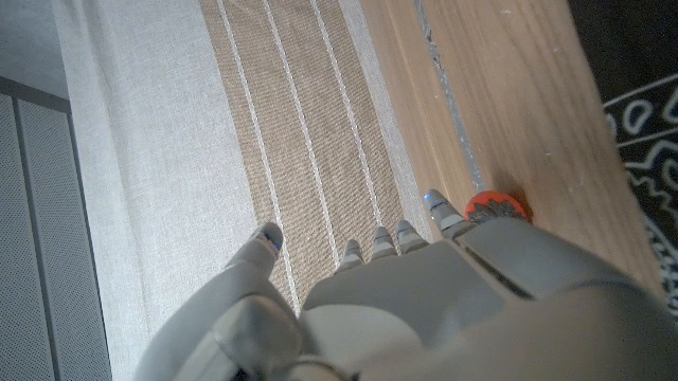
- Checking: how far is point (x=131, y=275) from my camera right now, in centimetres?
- 56.2 centimetres
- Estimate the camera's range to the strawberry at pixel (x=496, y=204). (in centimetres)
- 17.0 centimetres
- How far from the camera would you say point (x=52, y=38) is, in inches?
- 25.8 inches
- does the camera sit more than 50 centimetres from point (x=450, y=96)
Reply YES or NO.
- NO
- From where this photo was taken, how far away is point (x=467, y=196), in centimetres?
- 26.5 centimetres
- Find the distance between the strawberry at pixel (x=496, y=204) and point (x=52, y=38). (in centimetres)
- 110.1 centimetres
